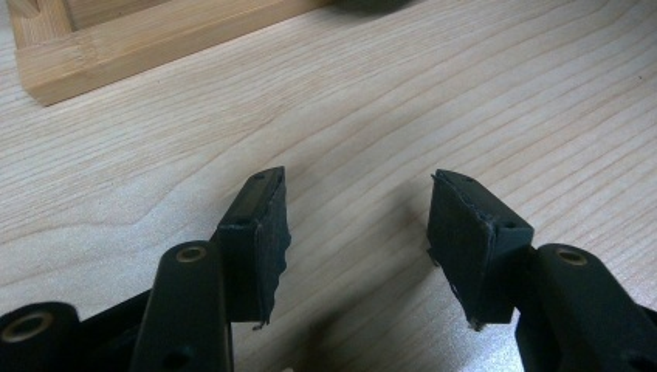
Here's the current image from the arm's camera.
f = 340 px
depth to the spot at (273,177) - 9.0 cm
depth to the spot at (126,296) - 10.0 cm
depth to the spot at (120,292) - 10.1 cm
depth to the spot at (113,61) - 12.5 cm
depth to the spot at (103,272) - 10.3 cm
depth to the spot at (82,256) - 10.5 cm
